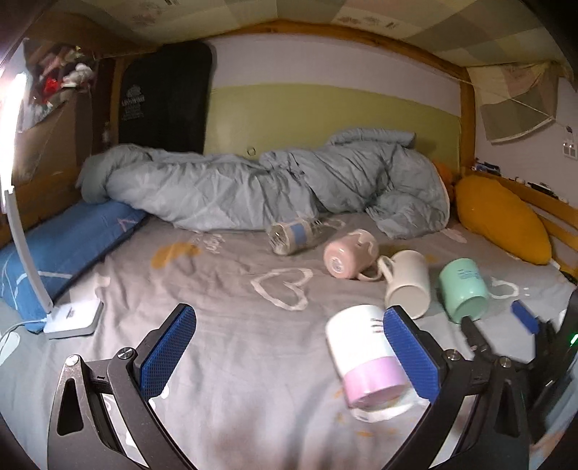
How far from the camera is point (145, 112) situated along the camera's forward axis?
78.4 cm

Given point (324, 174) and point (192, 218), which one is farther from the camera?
point (324, 174)

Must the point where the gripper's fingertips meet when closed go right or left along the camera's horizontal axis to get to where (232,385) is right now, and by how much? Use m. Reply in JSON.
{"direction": "left", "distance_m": 0.063}

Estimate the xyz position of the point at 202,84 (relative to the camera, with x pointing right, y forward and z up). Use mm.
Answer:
(-392, 786, 729)

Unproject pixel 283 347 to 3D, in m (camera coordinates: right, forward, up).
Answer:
(-0.005, 0.276, -0.143)

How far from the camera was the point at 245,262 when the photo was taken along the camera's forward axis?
0.492 m

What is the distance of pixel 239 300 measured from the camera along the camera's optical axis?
366 millimetres

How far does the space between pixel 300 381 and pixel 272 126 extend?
1019 millimetres

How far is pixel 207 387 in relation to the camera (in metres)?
0.203

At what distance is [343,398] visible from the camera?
19.9 centimetres

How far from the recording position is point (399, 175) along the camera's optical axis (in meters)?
0.801

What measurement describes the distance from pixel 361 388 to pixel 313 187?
624 mm

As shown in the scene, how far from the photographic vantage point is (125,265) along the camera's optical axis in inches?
16.73

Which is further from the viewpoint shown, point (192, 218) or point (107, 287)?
point (192, 218)

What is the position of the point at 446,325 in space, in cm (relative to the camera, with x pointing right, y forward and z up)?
(26.3, 27.8, -14.0)

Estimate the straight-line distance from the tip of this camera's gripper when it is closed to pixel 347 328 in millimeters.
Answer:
137

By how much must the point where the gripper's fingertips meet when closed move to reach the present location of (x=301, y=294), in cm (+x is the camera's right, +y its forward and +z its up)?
(2.6, 26.1, -6.1)

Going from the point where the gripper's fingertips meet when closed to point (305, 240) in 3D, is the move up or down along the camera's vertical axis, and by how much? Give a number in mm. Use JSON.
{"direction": "up", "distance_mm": 36}

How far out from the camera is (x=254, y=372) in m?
0.233

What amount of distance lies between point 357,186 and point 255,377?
0.697 metres

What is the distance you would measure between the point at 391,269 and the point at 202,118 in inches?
39.89

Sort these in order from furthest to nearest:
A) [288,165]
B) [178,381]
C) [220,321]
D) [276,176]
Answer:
[288,165] → [276,176] → [220,321] → [178,381]

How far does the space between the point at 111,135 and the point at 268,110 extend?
863mm

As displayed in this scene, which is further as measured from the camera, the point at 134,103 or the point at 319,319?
the point at 134,103

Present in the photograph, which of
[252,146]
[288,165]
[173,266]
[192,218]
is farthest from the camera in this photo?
[252,146]

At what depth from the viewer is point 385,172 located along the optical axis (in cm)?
79.9

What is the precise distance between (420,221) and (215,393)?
0.730 meters
